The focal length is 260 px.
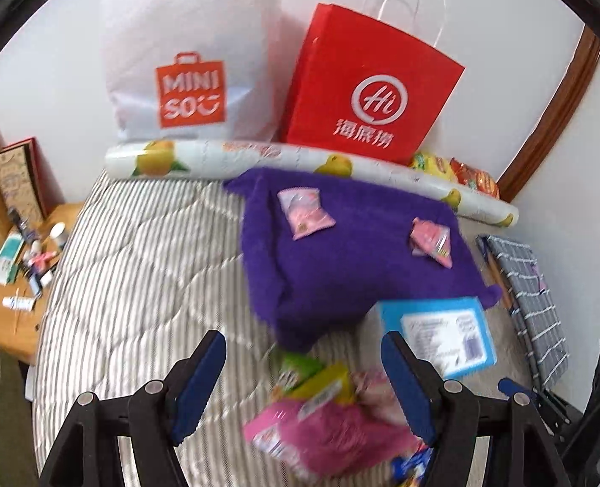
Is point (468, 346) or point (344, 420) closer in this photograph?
point (344, 420)

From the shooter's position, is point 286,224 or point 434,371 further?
point 286,224

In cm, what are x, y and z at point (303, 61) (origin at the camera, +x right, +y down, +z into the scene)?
(0.4, -26.4, 30.6)

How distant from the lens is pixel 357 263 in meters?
0.320

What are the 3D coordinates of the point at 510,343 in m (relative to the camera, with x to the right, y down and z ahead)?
(0.363, 0.162, 0.312)

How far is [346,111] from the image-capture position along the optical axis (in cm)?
34.4

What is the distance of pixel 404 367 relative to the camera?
84 millimetres

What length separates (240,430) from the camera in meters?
0.175

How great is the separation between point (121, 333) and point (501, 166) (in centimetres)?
94.1

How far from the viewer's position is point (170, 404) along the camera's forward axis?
0.061 metres

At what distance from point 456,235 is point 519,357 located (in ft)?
0.831

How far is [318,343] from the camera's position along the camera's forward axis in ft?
0.810

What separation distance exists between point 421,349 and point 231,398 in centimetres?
17.6

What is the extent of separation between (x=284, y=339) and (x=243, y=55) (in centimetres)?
30.6

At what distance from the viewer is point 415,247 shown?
0.353 m

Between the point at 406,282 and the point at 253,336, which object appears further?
the point at 406,282

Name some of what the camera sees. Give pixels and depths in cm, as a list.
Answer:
- purple towel [351,269]: 31.0 cm
- striped quilt [131,269]: 24.1 cm

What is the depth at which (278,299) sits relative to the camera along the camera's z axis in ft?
0.723
